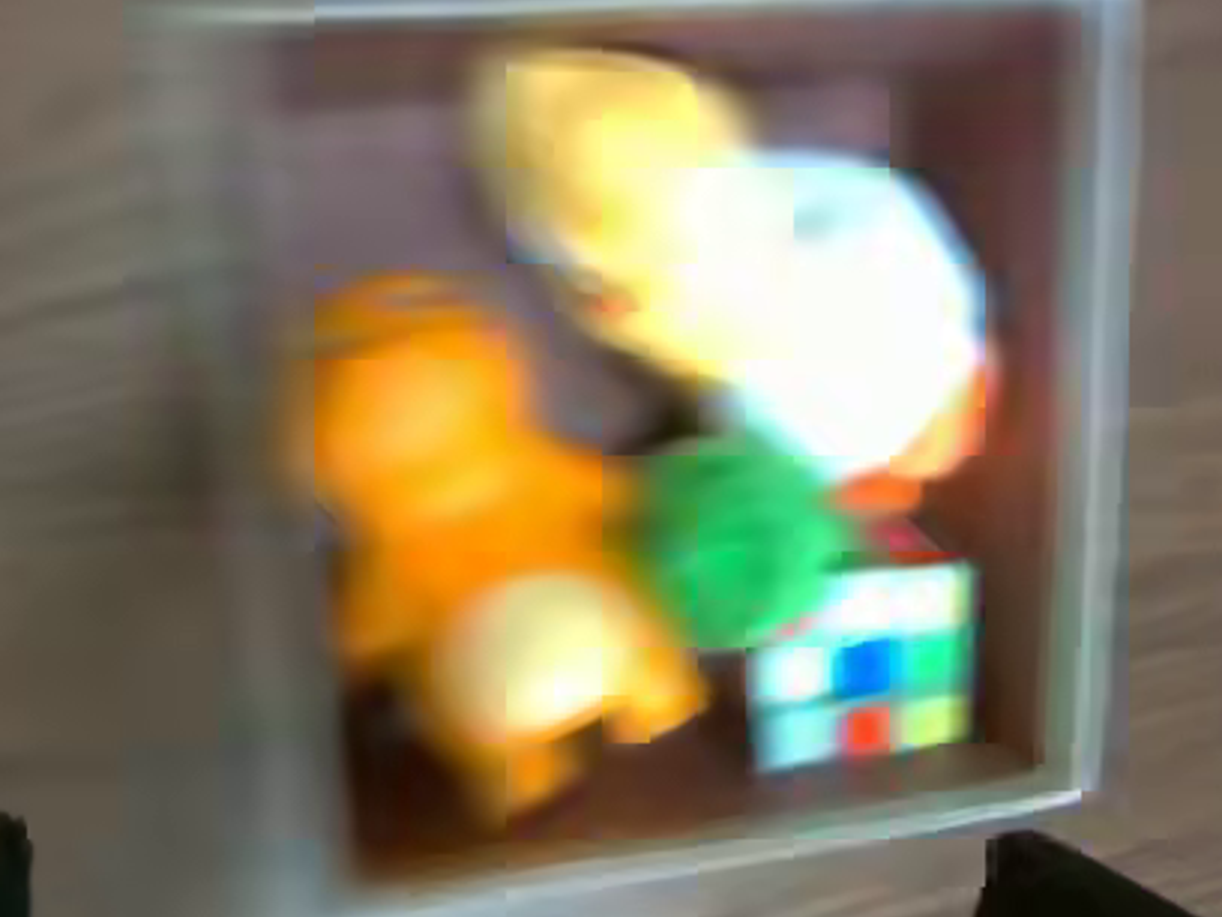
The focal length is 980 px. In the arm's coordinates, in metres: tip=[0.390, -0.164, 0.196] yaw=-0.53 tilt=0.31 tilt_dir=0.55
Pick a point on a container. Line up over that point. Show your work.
Container: pixel (947, 76)
Where the gripper would land: (415, 539)
Gap right in the image ≈ 0.141 m
Gap up in the image ≈ 0.121 m
Image right, in the arm's axes = (cos(yaw), sin(yaw)) = (cos(-0.53), sin(-0.53)) = (0.863, -0.506)
Image up, in the arm's axes = (-sin(yaw), cos(yaw)) = (0.506, 0.863)
Move = gap right × image right + gap up × image up = 0.141 × (0.863, -0.506) + 0.121 × (0.506, 0.863) = (0.183, 0.033) m
Target = tip + move = (0.390, -0.164) + (0.183, 0.033) = (0.573, -0.131) m
Length of the move = √(0.183² + 0.033²) = 0.186 m
Lined up already (within 0.02 m)? 0.186 ≥ 0.02, so no
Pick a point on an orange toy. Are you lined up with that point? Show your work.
Orange toy: pixel (495, 609)
Where the gripper would land: (415, 539)
Gap right in the image ≈ 0.019 m
Gap up in the image ≈ -0.017 m
Image right, in the arm's axes = (cos(yaw), sin(yaw)) = (cos(-0.53), sin(-0.53)) = (0.863, -0.506)
Image up, in the arm's axes = (-sin(yaw), cos(yaw)) = (0.506, 0.863)
Move = gap right × image right + gap up × image up = 0.019 × (0.863, -0.506) + (-0.017) × (0.506, 0.863) = (0.008, -0.024) m
Target = tip + move = (0.390, -0.164) + (0.008, -0.024) = (0.398, -0.188) m
Length of the move = √(0.008² + (-0.024)²) = 0.025 m
Lined up (within 0.02 m)? 0.025 ≥ 0.02, so no
